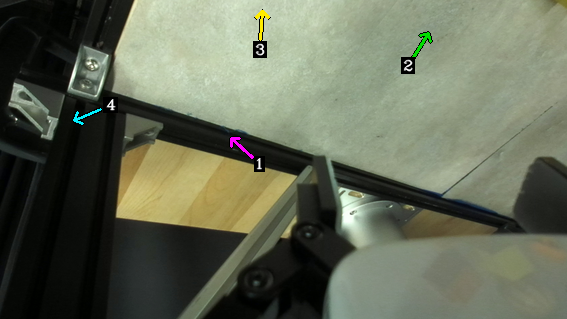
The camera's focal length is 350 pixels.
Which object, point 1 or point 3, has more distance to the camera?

Point 1

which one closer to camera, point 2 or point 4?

Point 4

